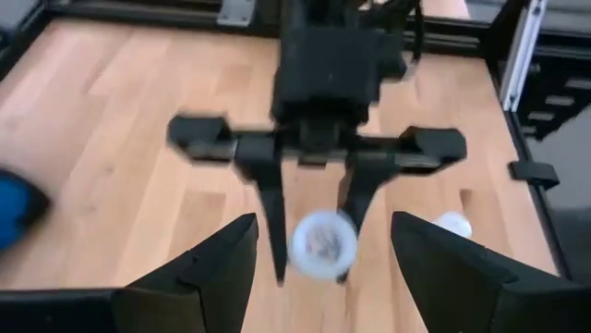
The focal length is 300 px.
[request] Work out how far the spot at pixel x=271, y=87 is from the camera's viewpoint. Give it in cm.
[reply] It's 44.1 cm away.
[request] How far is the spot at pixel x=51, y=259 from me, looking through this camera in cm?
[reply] Maybe 30.8 cm.
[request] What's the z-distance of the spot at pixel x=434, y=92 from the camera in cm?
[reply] It's roughly 45.6 cm from the lens.
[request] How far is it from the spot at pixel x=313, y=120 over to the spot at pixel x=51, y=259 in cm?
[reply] roughly 31.8 cm
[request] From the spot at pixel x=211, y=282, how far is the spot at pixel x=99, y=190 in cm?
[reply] It's about 35.7 cm.
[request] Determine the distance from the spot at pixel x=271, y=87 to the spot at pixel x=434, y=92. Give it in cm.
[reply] 24.9 cm or so.
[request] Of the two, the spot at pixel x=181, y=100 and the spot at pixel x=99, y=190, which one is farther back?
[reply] The spot at pixel x=181, y=100 is the farther one.
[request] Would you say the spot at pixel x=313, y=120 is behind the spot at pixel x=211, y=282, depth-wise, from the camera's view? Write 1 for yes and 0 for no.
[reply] 1
